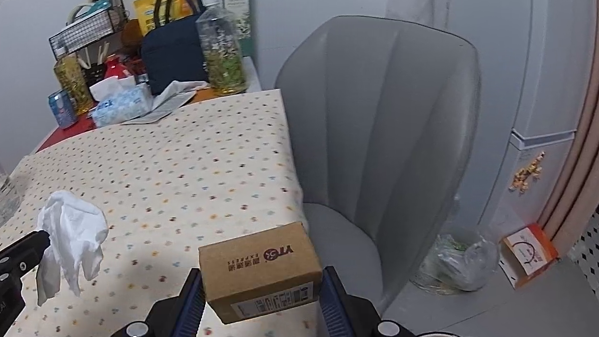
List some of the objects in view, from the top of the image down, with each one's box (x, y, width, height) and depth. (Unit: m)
1. gray chair: [276, 16, 204, 298]; 0.537 m
2. clear plastic bag: [90, 83, 63, 44]; 0.599 m
3. blue drink can: [48, 89, 29, 40]; 0.667 m
4. clear plastic bag: [411, 225, 88, 69]; 0.800 m

